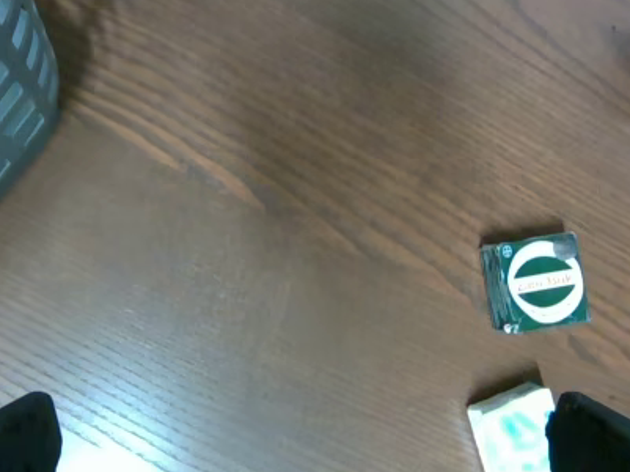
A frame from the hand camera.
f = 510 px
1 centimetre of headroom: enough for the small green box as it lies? Nope
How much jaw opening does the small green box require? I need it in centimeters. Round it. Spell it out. Seven centimetres
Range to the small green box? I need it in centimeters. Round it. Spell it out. Thirty-five centimetres
